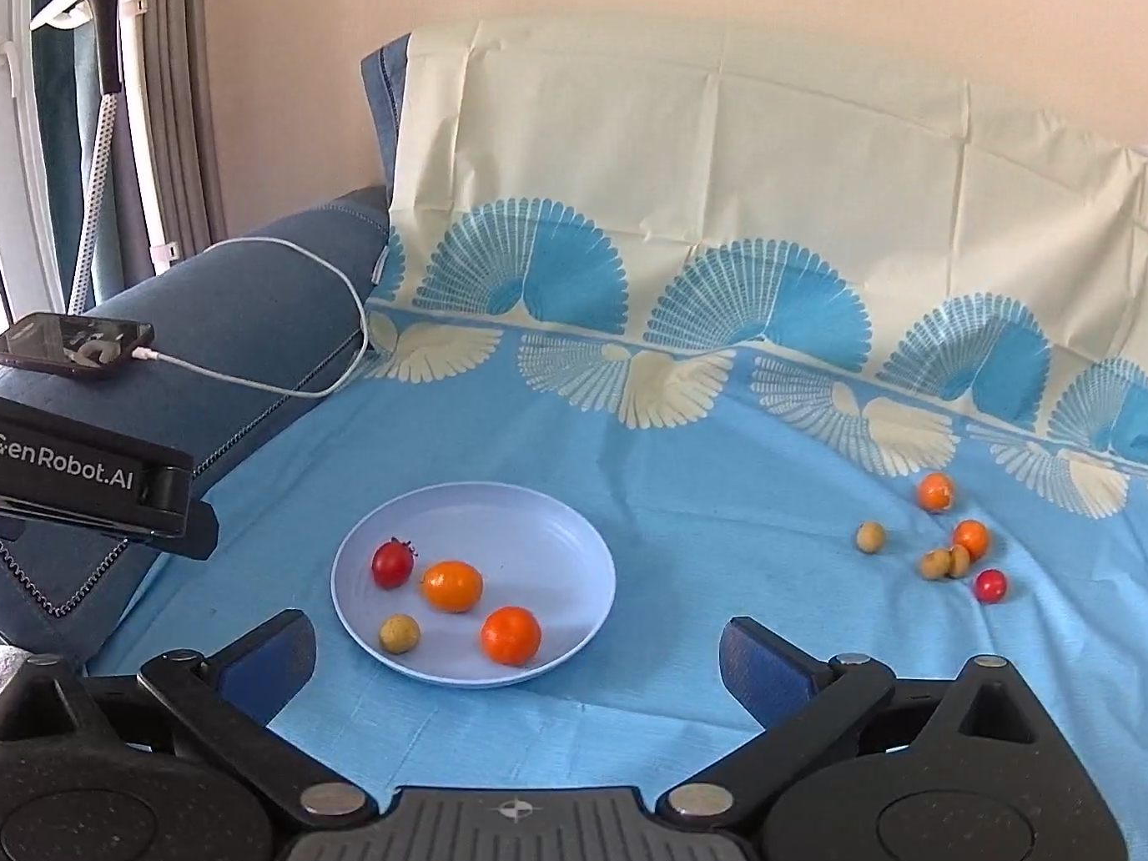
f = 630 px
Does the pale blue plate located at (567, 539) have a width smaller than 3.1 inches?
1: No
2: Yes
1
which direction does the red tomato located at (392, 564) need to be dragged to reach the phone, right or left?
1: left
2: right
1
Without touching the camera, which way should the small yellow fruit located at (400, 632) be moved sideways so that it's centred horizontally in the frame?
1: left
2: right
2
